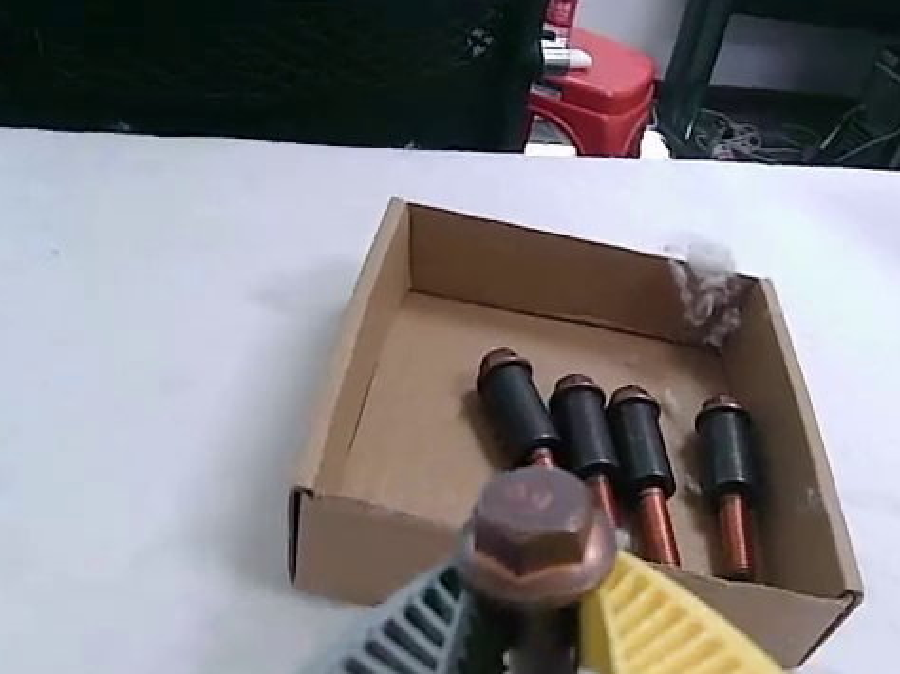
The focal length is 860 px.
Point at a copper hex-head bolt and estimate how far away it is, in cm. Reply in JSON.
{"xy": [724, 424], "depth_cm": 32.9}
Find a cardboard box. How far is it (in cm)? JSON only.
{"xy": [452, 287], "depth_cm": 37.3}
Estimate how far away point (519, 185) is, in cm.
48.6
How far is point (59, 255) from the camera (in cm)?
33.2
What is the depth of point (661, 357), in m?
0.38
